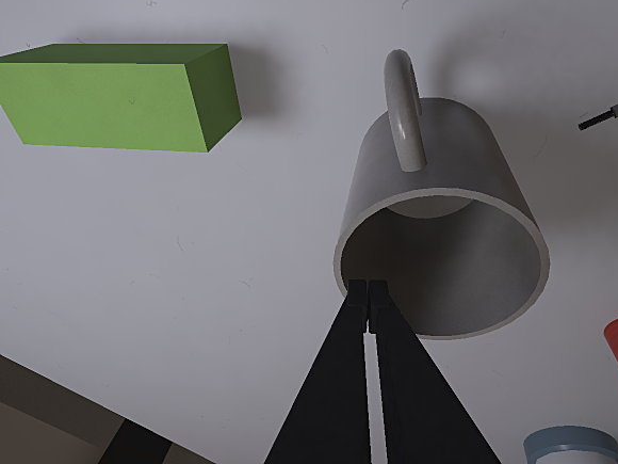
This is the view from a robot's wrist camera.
The block, the mug: which is nearer to the fingertips?
[A] the mug [B] the block
Answer:
A
gripper to the bolt move?? left right up down fwd back
[A] left: 0.125 m, down: 0.047 m and forward: 0.085 m [B] left: 0.125 m, up: 0.047 m and forward: 0.085 m [C] right: 0.125 m, up: 0.047 m and forward: 0.085 m [D] right: 0.125 m, down: 0.047 m and forward: 0.085 m
Answer:
C
Report the horizontal and vertical correction that brings the gripper in line with the spot at pixel (205, 36).
[A] right: 0.086 m and up: 0.084 m [B] right: 0.086 m and down: 0.084 m [C] left: 0.086 m and down: 0.084 m [D] left: 0.086 m and up: 0.084 m
Answer:
D
Is the spot at pixel (294, 291) to the gripper's left or to its right?
[A] right [B] left
Answer:
B
if the hand moves 0.2 m straight ahead, does it still fall short of the spot at pixel (294, 291)
[A] Yes [B] No
Answer:
B
